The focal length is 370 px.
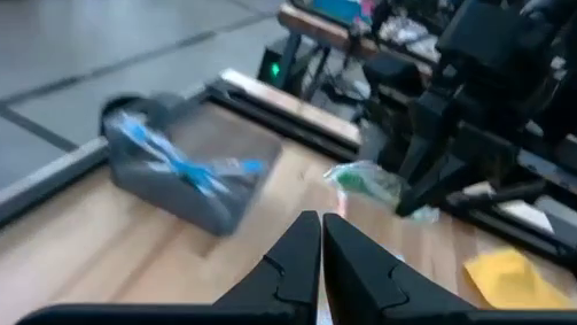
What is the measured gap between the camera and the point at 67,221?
398 mm

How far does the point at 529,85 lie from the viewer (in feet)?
0.737

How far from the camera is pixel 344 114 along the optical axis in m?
2.696

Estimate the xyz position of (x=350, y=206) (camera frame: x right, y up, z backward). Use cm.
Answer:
(9.8, -6.9, -58.8)

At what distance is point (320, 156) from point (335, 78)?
2342mm

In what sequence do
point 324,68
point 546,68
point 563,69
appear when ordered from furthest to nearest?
point 324,68 > point 563,69 > point 546,68

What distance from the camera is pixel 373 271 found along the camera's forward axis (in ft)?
0.229

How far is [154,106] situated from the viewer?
518mm

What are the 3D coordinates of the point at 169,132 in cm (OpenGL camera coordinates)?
(-18.1, 4.5, -56.5)

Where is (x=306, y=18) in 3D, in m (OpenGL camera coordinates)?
(0.082, 0.637, -1.665)

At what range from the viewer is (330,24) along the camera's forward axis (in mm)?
1693

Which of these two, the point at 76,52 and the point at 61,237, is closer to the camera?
the point at 61,237

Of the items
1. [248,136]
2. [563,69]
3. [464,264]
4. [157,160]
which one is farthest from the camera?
[248,136]

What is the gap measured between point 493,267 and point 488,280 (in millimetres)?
28

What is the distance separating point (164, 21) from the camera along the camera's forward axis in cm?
358.0

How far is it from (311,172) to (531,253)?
414 millimetres

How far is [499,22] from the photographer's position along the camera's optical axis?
0.684 ft

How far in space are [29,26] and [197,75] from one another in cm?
119.6

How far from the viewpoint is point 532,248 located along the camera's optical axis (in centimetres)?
64.6

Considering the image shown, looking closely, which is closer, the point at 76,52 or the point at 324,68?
the point at 76,52

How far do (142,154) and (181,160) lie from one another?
48 millimetres

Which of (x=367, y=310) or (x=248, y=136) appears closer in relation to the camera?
(x=367, y=310)

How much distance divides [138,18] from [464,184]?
3.727m
